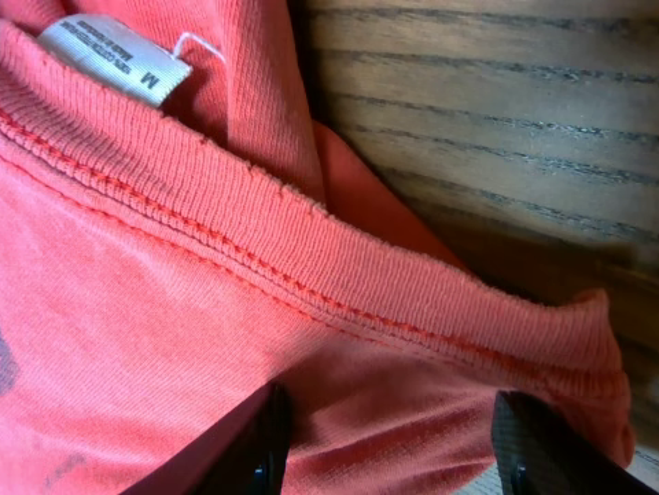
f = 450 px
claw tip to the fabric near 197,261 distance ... 50 mm
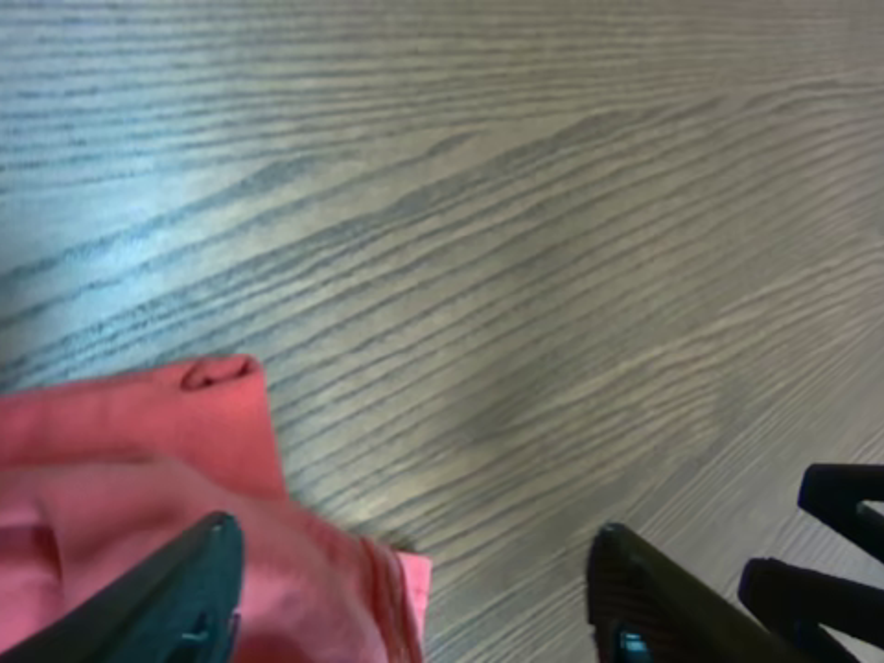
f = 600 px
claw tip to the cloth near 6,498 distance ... 98 mm
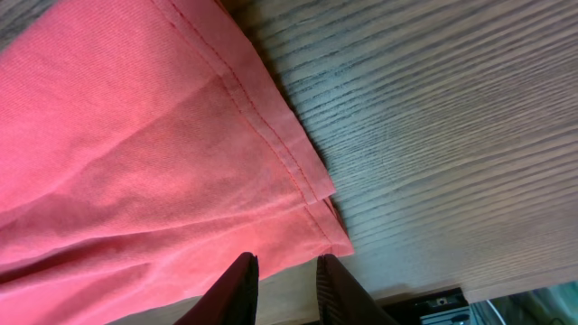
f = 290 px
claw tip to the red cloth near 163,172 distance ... 86 mm
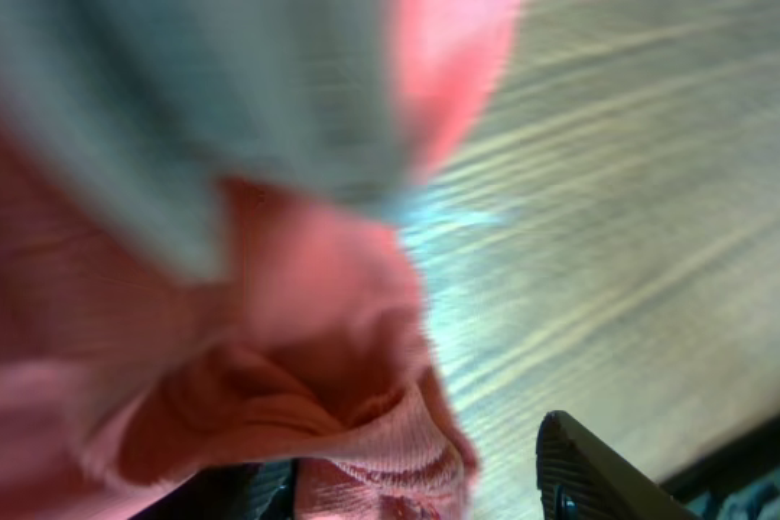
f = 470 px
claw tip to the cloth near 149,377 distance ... 76 mm
